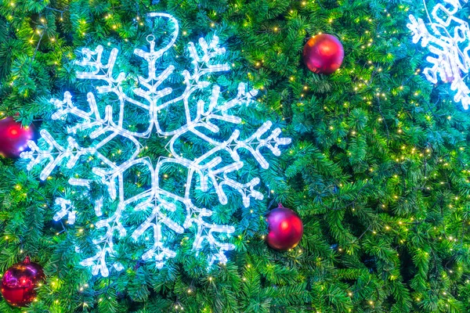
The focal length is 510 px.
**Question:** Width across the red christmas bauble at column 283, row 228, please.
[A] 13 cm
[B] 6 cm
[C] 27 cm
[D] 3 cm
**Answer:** [A]

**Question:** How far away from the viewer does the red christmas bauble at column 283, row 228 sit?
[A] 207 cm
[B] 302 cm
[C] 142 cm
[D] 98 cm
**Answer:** [C]

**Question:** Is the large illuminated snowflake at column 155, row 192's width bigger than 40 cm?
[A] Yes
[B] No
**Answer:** [A]

